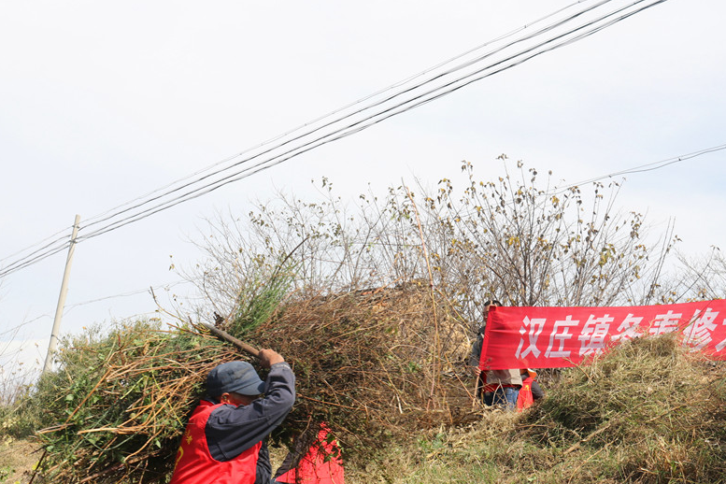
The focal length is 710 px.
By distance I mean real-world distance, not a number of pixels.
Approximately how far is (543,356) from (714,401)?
8.79ft

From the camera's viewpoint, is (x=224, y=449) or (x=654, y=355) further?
(x=654, y=355)

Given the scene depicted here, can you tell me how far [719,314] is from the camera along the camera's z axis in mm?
7262

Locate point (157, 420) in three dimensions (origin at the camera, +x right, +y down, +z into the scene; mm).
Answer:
(-1073, 935, 3633)

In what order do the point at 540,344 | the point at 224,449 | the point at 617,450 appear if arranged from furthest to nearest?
1. the point at 540,344
2. the point at 617,450
3. the point at 224,449

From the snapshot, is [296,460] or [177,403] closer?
[177,403]

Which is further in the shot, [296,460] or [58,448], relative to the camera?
[296,460]

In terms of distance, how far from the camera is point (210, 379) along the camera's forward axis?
3690 mm

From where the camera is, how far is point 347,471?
5845 mm

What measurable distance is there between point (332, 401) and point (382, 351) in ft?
1.51

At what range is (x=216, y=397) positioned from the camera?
366 cm

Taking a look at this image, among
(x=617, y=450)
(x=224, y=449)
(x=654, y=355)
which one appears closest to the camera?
(x=224, y=449)

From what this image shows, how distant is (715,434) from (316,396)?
3.06 m

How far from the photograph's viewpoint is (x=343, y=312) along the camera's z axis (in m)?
4.40

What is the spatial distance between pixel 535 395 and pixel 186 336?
16.9ft

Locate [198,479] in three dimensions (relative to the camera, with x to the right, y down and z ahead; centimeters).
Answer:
(-80, 116, 338)

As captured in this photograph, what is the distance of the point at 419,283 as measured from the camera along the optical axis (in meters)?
5.20

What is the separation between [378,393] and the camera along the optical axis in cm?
441

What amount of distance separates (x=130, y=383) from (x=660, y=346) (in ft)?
16.9

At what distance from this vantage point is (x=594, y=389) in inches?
257

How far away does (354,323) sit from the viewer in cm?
439

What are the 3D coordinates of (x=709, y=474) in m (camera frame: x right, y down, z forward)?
(2.38, 1.60, 4.87)

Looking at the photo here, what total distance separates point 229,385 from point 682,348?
5014 mm
